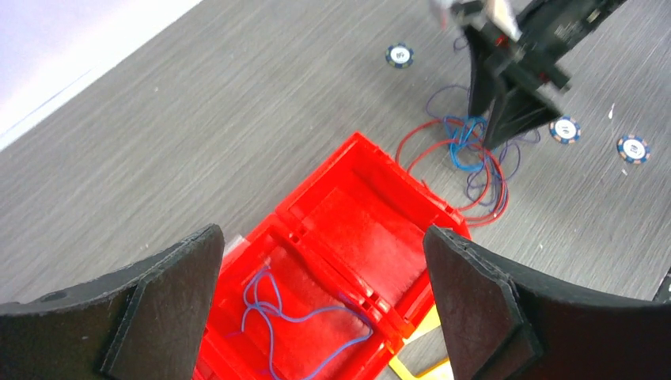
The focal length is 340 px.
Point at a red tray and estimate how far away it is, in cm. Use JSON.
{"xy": [357, 207], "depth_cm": 41.1}
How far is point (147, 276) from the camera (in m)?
0.09
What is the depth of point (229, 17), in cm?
49.7
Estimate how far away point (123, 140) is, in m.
0.43
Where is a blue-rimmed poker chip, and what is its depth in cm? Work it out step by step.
Pixel: (399, 53)
Endpoints: (388, 48), (410, 63)
Span in the image = √((410 - 388)² + (63 - 48)²) = 27 px
True span ≈ 3.9 cm
Depth = focal length · true span / span in the image = 340 · 3.9 / 27 = 49.1 cm
